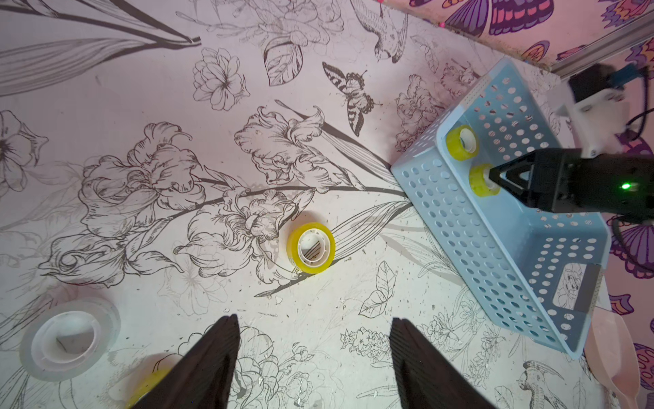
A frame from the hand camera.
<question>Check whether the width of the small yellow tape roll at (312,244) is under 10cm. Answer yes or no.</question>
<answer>Yes.</answer>
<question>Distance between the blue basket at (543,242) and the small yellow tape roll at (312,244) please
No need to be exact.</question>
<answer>39cm.</answer>
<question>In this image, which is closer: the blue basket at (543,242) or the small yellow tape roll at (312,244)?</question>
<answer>The small yellow tape roll.</answer>
